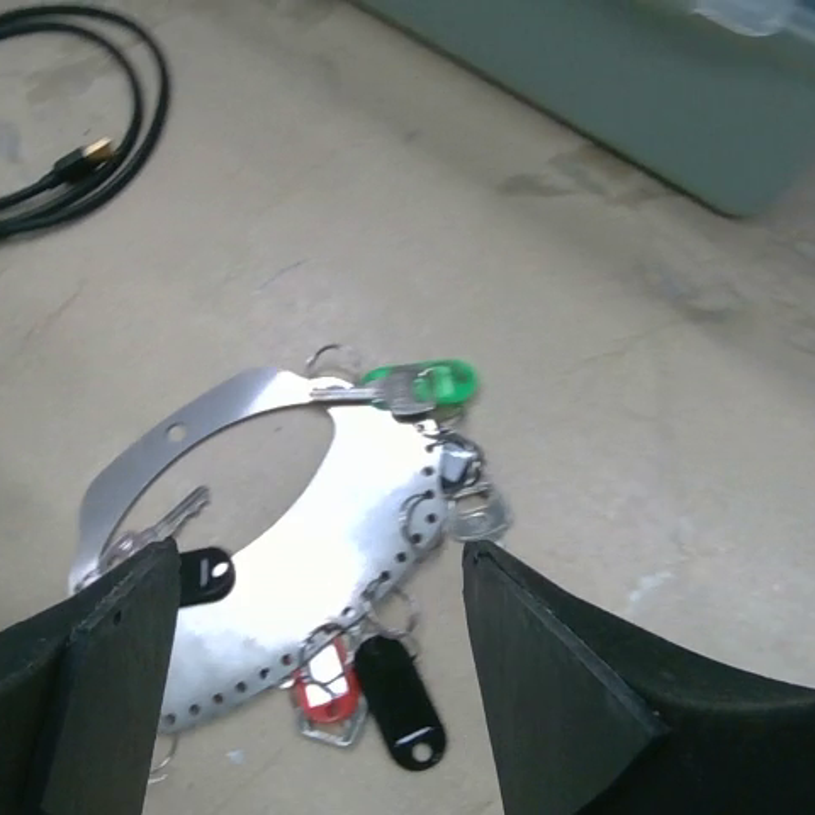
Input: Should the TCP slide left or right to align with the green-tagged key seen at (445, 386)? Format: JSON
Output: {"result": "right"}
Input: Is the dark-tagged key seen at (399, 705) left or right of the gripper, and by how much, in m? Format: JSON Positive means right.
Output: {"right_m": 0.026}
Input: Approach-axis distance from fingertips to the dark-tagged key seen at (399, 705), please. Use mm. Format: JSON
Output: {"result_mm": 23}
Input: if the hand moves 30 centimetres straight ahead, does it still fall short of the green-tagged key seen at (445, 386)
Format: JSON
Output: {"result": false}
